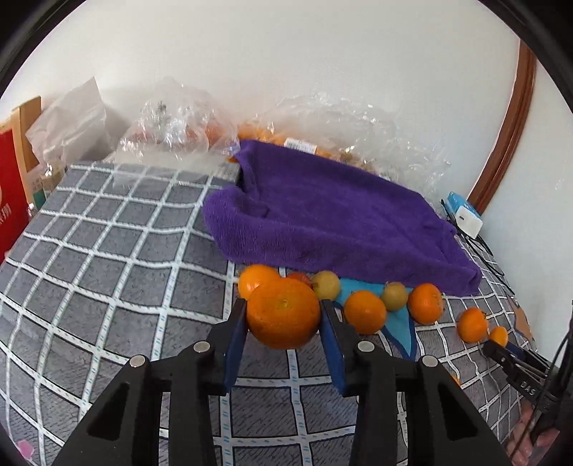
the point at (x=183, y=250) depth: 162 mm
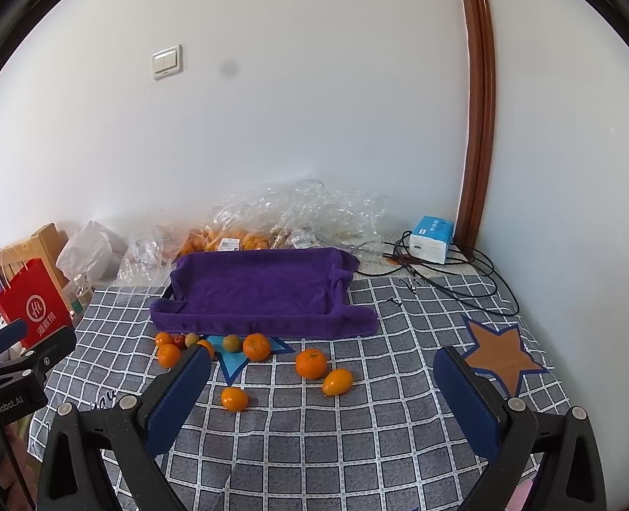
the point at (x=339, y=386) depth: 296 mm
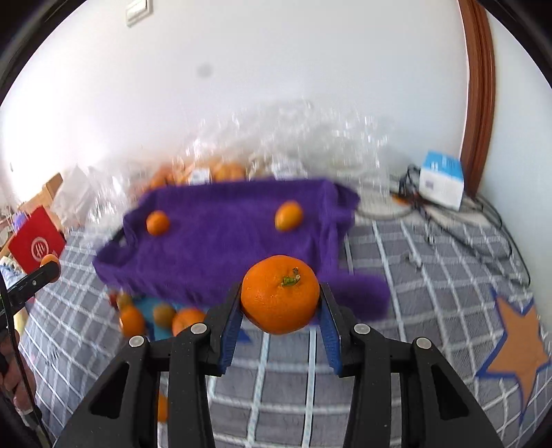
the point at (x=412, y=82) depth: 303 mm
